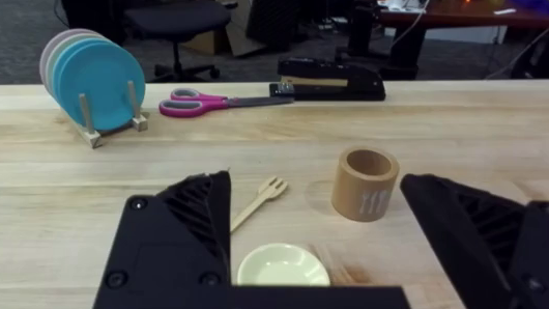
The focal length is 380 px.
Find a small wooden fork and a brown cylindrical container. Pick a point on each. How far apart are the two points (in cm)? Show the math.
Small wooden fork: pixel (257, 201), depth ≈ 41.5 cm
Brown cylindrical container: pixel (366, 183), depth ≈ 36.6 cm
Difference across the image ≈ 10.5 cm
Depth difference = 41.5 - 36.6 = 4.9 cm
Distance = sqrt(difference across the image^2 + depth difference^2) = sqrt(10.5^2 + 4.9^2) = 11.6 cm
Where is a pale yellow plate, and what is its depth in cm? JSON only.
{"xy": [282, 267], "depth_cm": 34.6}
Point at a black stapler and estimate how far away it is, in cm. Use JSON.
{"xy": [330, 78], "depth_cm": 59.1}
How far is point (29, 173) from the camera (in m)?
0.462
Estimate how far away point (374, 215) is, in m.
0.391
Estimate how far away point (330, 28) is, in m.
3.502
